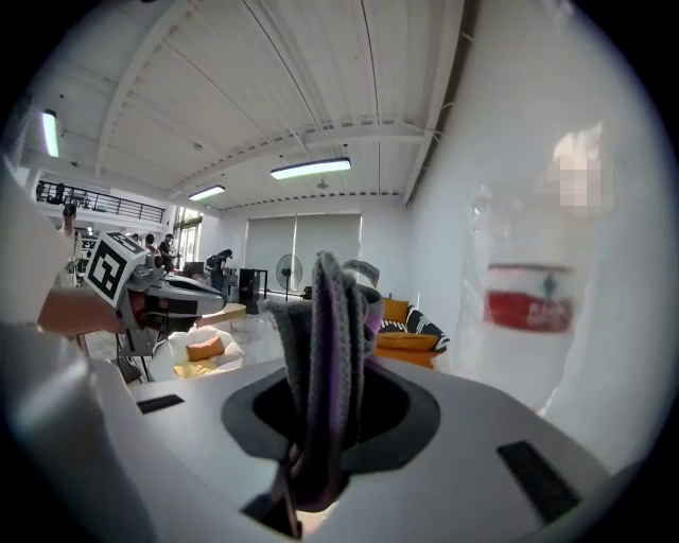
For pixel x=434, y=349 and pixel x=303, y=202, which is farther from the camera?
pixel x=303, y=202
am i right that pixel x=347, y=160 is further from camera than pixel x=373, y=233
No.
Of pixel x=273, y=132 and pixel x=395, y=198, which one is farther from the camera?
pixel x=395, y=198
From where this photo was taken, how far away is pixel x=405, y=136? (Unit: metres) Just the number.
1.43
